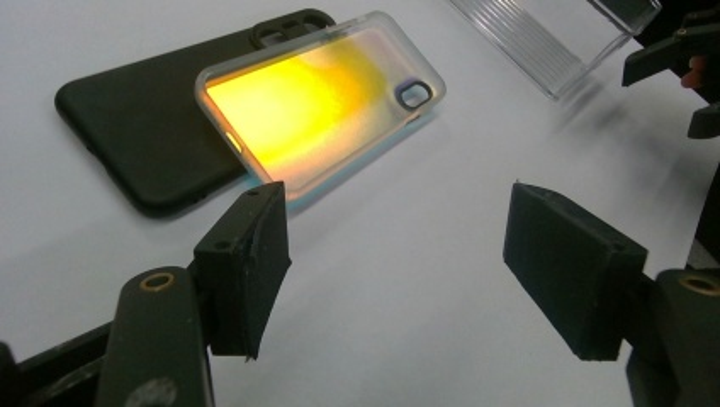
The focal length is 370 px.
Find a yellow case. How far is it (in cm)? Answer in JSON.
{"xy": [323, 102], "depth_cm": 20.8}
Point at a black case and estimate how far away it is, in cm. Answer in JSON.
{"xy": [145, 128], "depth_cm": 16.6}
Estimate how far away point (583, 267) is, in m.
0.076
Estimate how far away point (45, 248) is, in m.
0.140
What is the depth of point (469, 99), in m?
0.278
